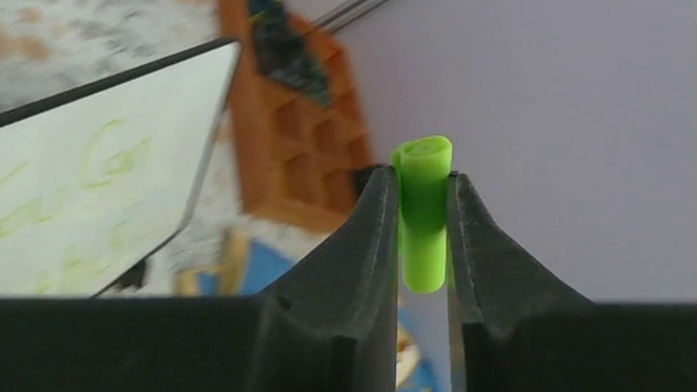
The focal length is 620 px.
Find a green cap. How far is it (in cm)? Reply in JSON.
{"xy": [422, 221], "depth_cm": 13.6}
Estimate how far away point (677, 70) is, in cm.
83.4
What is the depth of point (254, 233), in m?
0.719
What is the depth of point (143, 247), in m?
0.515
